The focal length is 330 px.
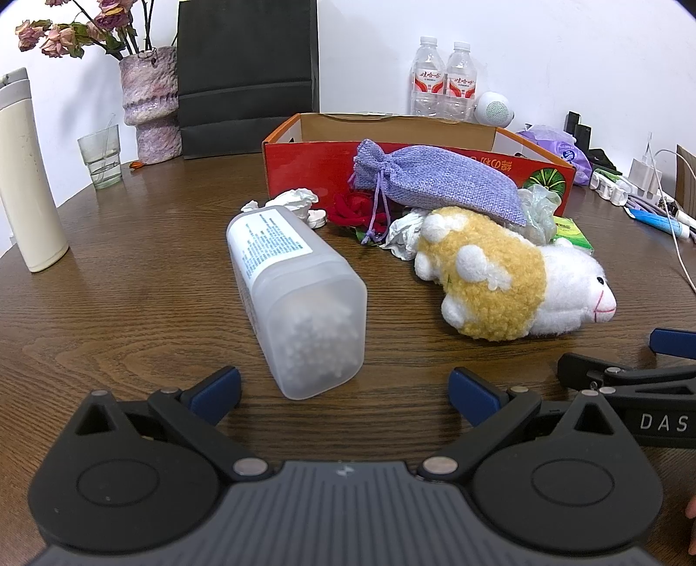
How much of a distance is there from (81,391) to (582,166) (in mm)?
714

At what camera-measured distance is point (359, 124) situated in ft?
1.503

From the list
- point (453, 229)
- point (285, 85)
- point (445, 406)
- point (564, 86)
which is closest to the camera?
point (445, 406)

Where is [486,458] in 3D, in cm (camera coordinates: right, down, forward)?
(3.2, 3.8, 6.2)

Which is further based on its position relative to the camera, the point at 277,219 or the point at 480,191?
the point at 480,191

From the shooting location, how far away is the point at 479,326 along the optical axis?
160 millimetres

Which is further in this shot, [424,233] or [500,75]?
[500,75]

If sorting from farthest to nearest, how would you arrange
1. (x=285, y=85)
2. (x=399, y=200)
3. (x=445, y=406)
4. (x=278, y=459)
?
(x=285, y=85), (x=399, y=200), (x=445, y=406), (x=278, y=459)

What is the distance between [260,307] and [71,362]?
163mm

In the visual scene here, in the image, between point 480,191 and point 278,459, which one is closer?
point 278,459

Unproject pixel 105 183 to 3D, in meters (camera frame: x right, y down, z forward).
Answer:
(-0.440, -0.197, 0.447)

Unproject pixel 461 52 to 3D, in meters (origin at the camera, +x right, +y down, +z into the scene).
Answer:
(0.218, -0.457, 0.469)

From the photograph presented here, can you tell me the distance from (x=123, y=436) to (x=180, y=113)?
1.993 feet

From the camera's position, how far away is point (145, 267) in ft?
0.790

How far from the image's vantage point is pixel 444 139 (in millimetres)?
471

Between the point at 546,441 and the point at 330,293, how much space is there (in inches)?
3.37

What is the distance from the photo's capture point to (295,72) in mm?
440

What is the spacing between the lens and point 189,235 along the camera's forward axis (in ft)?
0.923

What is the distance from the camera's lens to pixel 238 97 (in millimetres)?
466

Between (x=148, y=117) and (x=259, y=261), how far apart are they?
0.573 m

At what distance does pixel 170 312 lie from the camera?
19.6 cm

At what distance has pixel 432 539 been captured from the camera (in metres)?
0.040

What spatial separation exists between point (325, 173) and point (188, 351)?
0.202 m
